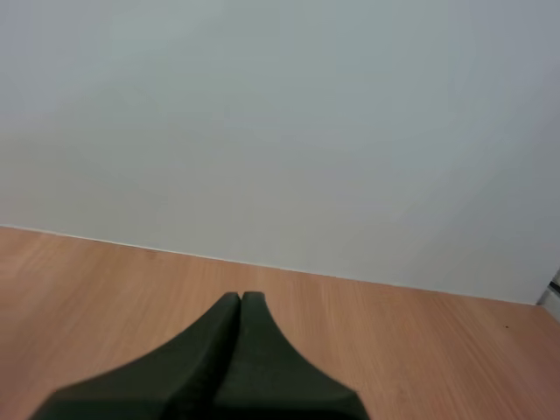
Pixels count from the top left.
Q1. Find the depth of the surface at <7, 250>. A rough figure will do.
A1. 37 cm

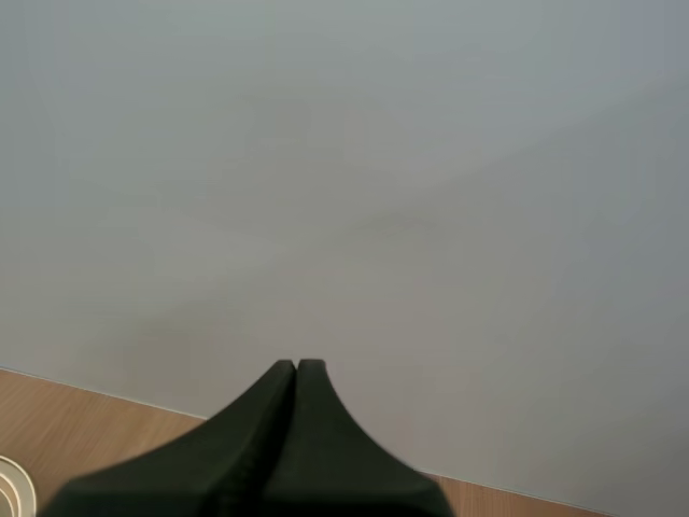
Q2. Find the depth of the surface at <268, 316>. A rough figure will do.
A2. 37 cm

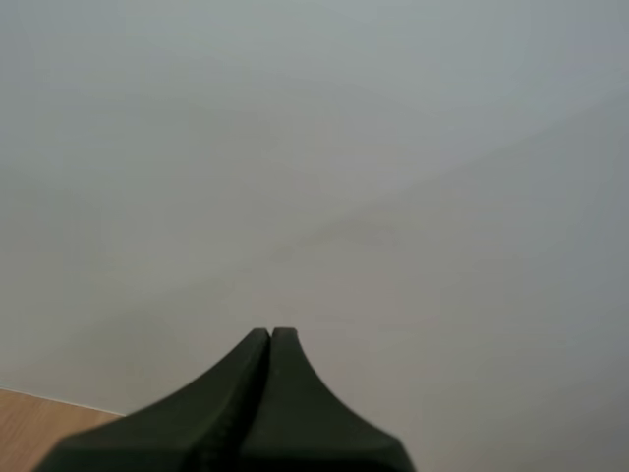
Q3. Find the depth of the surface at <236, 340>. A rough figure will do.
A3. 37 cm

